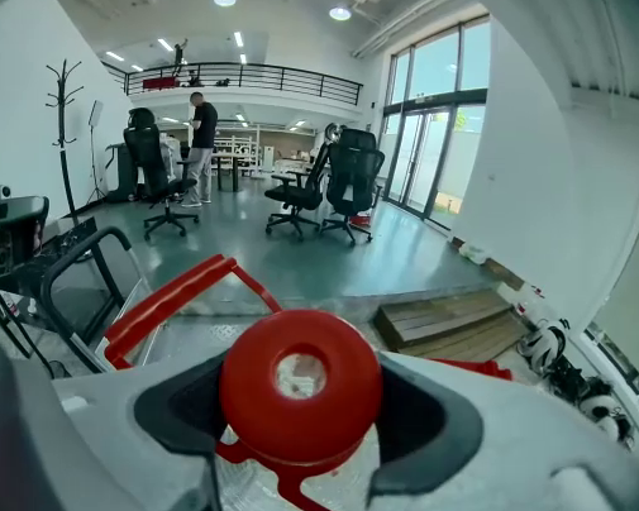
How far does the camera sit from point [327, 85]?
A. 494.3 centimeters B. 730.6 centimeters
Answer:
A
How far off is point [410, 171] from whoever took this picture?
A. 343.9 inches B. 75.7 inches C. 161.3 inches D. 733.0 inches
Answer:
C
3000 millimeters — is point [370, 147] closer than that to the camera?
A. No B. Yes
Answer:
B
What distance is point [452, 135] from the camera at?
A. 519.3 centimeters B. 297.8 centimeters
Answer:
B
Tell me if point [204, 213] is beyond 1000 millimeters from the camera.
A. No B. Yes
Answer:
B
